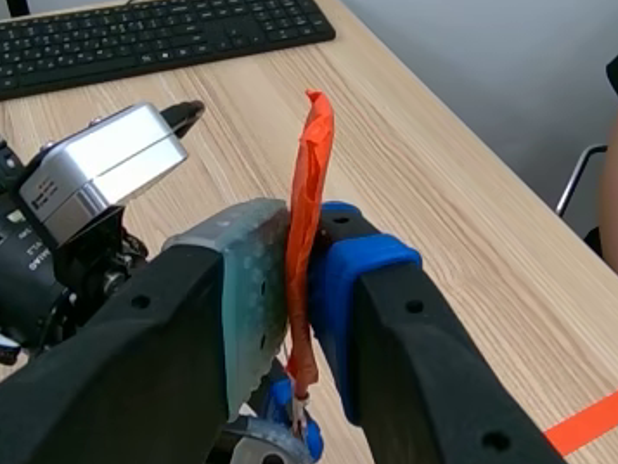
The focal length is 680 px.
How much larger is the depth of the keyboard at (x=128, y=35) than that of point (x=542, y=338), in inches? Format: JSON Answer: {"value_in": 8.8}
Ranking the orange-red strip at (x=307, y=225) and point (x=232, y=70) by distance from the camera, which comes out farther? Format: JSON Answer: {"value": "point (x=232, y=70)"}
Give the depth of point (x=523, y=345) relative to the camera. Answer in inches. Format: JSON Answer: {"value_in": 19.5}
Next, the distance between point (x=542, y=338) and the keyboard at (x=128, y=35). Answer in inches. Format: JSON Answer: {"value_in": 20.3}
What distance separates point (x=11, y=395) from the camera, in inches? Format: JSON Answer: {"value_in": 2.8}
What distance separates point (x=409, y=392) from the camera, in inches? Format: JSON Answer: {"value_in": 3.0}
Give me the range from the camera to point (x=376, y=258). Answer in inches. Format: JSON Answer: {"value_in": 4.0}
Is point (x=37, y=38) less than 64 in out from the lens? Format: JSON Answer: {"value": true}
